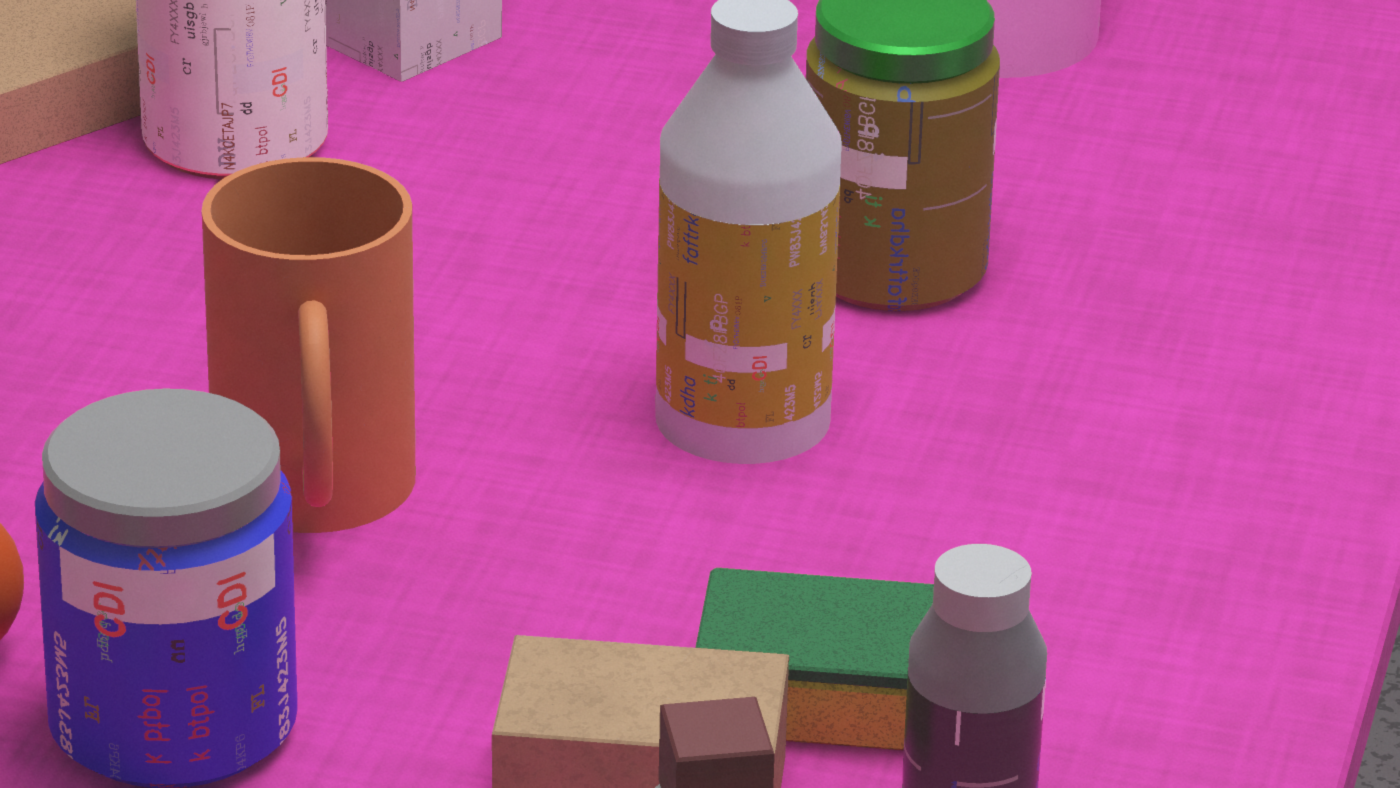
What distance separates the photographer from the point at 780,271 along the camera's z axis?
1673mm

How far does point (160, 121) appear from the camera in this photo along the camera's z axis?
187.9 cm

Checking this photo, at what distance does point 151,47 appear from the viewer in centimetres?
186.5

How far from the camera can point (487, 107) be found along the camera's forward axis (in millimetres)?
1940

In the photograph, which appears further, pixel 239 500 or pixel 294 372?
pixel 294 372

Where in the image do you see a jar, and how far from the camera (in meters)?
(909, 144), 1.763 meters

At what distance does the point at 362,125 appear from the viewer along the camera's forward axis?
1.925m

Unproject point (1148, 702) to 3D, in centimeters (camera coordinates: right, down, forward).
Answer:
(14.9, 10.3, 159.1)

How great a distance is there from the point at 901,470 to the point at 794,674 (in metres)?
0.177

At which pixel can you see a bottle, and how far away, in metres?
(747, 248), 1.666 metres

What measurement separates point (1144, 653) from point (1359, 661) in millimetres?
73

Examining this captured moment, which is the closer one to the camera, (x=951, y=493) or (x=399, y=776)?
(x=399, y=776)

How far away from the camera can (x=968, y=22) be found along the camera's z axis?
5.792ft

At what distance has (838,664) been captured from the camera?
61.07 inches

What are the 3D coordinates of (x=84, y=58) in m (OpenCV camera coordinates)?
(-0.245, -0.134, 1.901)

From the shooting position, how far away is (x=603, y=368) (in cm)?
176.7

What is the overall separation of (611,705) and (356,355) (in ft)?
0.627

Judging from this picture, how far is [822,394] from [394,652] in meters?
0.203

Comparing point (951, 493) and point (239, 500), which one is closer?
point (239, 500)
